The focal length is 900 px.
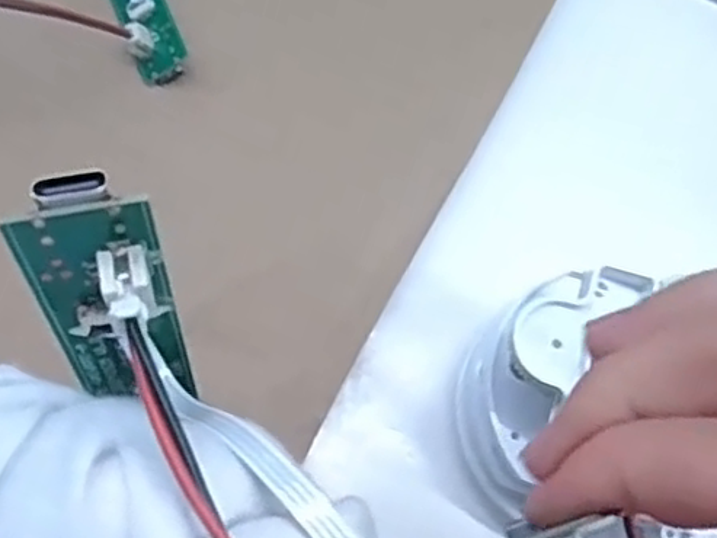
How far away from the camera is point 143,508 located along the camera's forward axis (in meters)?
0.098

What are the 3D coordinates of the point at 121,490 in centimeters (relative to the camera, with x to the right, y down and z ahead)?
(-2.7, 2.5, 9.9)

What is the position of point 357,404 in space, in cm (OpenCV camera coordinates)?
(-0.1, 3.9, 25.7)

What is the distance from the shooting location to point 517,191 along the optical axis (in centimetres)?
27.7

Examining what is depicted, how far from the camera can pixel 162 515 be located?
0.320 feet

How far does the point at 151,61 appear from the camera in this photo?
0.902ft

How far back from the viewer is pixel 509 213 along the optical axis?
27.5 centimetres

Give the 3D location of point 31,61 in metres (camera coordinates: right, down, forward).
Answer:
(-0.105, -0.067, 0.281)

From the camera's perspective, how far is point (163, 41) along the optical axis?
275 millimetres

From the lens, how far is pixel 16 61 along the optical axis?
281mm

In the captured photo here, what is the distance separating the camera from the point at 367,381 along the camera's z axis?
0.849ft

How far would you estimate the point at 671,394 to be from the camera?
13.0 centimetres
